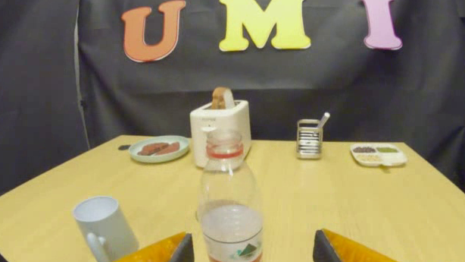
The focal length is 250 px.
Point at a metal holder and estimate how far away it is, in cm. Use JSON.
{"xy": [307, 137], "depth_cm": 69.8}
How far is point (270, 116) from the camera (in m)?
0.933
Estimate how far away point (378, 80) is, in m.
0.817
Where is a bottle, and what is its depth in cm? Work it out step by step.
Location: (230, 213)
Edges: (198, 218), (260, 207)
Size in pixels = √((260 - 198)² + (218 - 207)²) = 63 px
Real size ≈ 6.0 cm
Depth = focal length · real size / size in pixels = 250 · 6.0 / 63 = 23.8 cm
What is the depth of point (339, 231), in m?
0.384
